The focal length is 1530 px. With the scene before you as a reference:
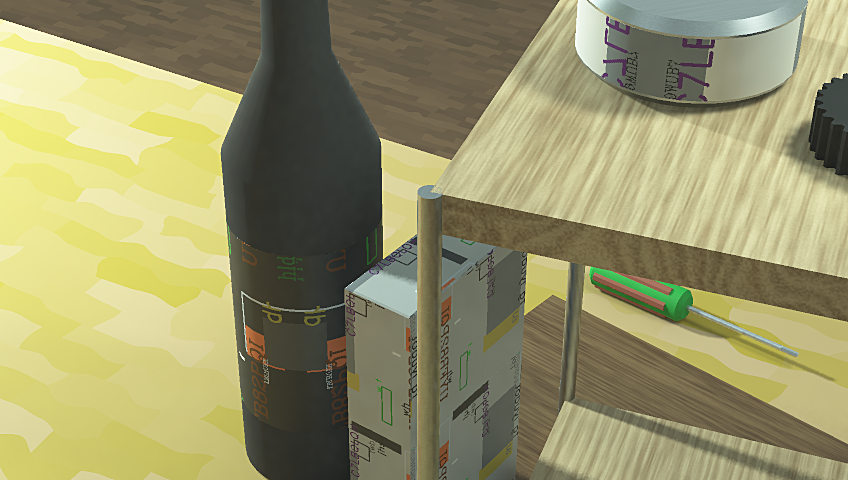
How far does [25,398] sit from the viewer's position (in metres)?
0.858

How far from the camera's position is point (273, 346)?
747 millimetres

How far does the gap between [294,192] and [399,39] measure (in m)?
1.913

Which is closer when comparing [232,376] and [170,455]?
[170,455]

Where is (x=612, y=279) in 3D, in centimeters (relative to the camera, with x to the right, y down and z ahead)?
(11.4, 2.4, 92.7)

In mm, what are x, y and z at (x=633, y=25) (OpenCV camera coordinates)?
(75, -77, 545)

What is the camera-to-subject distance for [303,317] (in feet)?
2.405

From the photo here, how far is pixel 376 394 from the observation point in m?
0.688

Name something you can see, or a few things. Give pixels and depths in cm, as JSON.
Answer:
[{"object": "screwdriver", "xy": [664, 300], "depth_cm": 90.9}]

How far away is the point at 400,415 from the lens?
0.685 m

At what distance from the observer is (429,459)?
57.6 cm

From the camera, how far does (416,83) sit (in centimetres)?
245.4

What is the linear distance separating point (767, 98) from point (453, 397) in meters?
0.222

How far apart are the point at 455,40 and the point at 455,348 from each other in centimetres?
192.2

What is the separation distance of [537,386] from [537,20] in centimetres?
183.5

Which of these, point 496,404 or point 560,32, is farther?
point 496,404

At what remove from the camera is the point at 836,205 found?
50.6cm

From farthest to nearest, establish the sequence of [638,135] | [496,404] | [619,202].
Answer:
[496,404], [638,135], [619,202]
